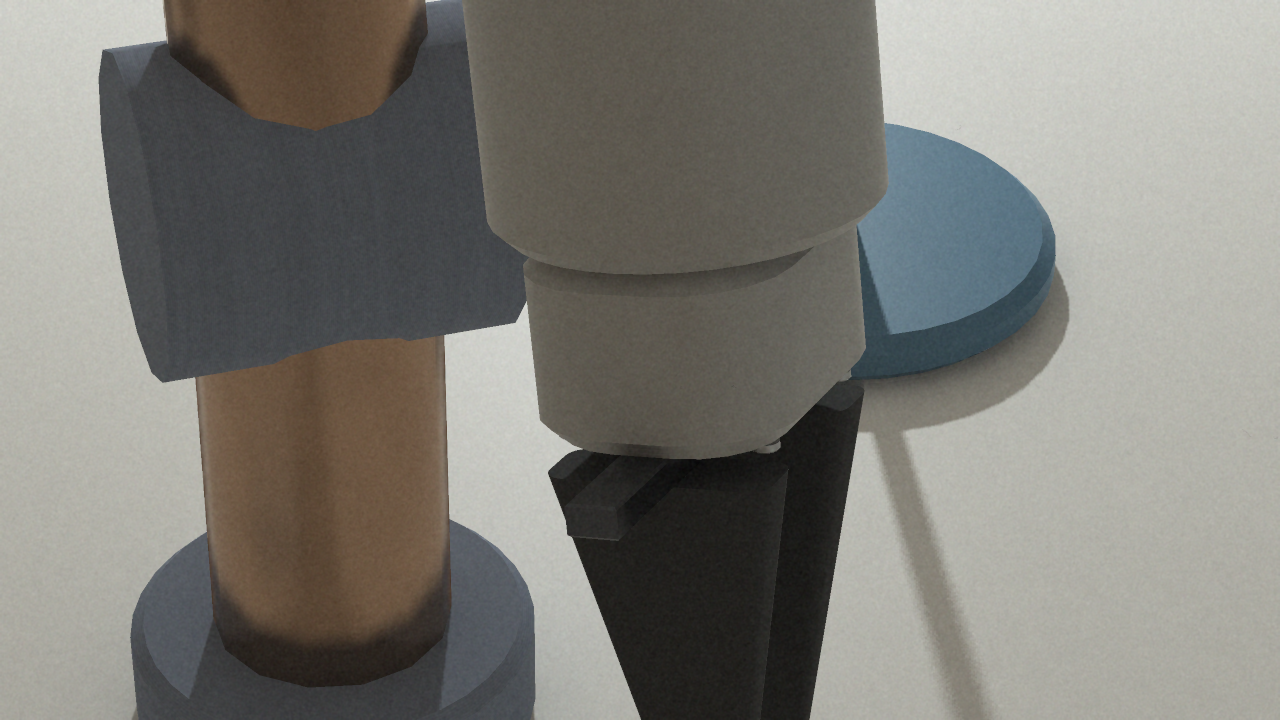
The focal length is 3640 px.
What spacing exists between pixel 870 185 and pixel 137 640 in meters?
0.51

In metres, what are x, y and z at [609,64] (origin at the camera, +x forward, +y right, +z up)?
(0.579, -0.005, 0.047)

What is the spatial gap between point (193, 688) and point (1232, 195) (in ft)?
1.55

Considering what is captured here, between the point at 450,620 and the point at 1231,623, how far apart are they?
24.5cm

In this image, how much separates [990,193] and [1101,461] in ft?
0.45

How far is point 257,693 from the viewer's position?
3.409ft

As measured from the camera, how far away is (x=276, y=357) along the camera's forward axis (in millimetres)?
973

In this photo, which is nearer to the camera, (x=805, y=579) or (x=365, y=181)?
(x=805, y=579)

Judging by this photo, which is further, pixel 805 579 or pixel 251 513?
pixel 251 513

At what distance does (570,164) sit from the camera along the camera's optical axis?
0.59m

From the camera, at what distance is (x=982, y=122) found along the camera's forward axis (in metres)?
1.37

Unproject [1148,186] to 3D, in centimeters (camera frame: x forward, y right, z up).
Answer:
(133.0, 18.6, 6.3)

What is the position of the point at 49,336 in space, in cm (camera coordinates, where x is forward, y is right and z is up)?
(124.6, -20.2, 0.8)

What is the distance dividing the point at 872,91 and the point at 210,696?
19.08 inches

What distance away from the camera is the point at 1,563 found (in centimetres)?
114.3

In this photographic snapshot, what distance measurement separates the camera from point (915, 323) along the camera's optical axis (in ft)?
4.02

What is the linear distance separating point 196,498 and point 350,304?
232 mm

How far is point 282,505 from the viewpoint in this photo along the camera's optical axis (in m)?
1.01

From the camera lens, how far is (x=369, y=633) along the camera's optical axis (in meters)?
1.03

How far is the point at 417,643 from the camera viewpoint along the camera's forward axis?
3.439 ft

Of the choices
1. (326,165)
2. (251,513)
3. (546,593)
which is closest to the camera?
(326,165)

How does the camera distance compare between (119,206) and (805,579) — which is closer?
(805,579)

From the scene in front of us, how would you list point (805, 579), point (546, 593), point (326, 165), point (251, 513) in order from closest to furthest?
point (805, 579), point (326, 165), point (251, 513), point (546, 593)
